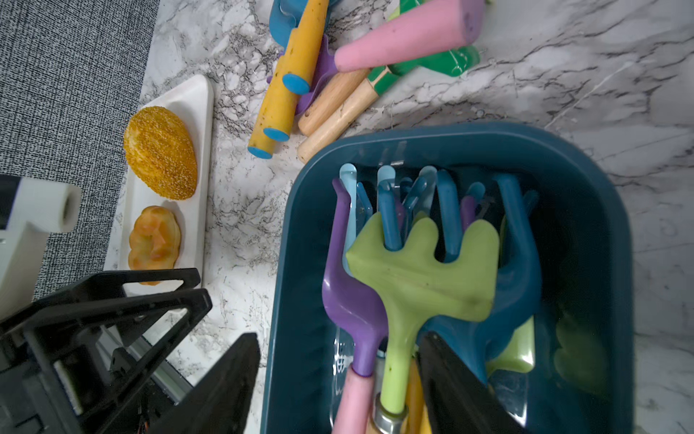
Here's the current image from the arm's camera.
Q: Homework: in the wrist camera image, how far above or below the gripper axis is the light green rake at (424,278) in inches? Number only. Use signs: + is down.
A: -0.4
Q: Along the approach axis only, how far from the fingertips to the dark teal storage box at (300,262) in inches? Number only.
A: 3.3
Q: Along the gripper's forward direction, how far do the fingertips have left to the light green rake at (424,278) in inches? Number only.
A: 1.1
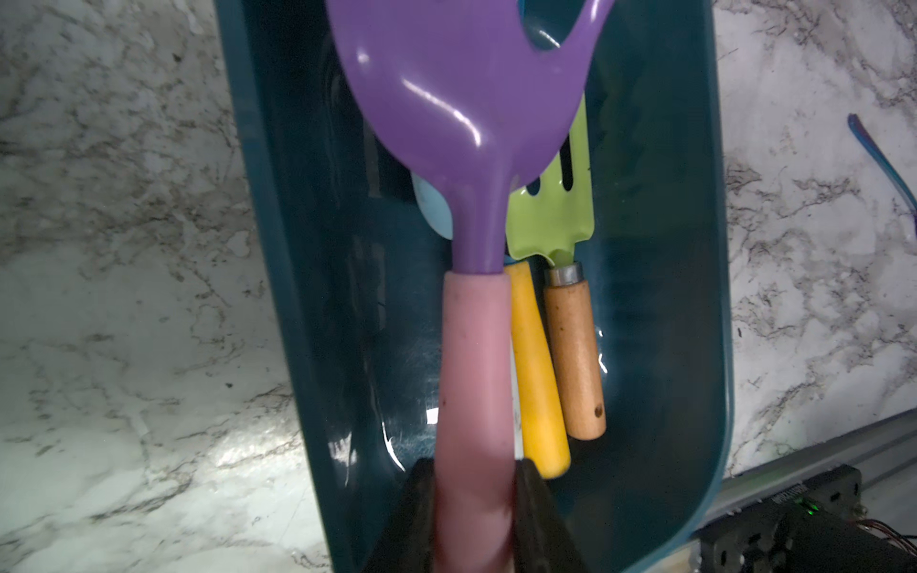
Q: Homework: in the wrist camera image, how far above or below the gripper axis is the purple rake at (456,99) in inches? Number only. Count down as positive.
A: -3.6
Q: Along the approach axis only, how far from the fingertips to the storage box at (655,322) in inches? Number only.
A: 2.9
Q: Along the gripper's forward direction, how far do the fingertips have left to the purple rake at (456,99) in inches? Number only.
A: 0.7
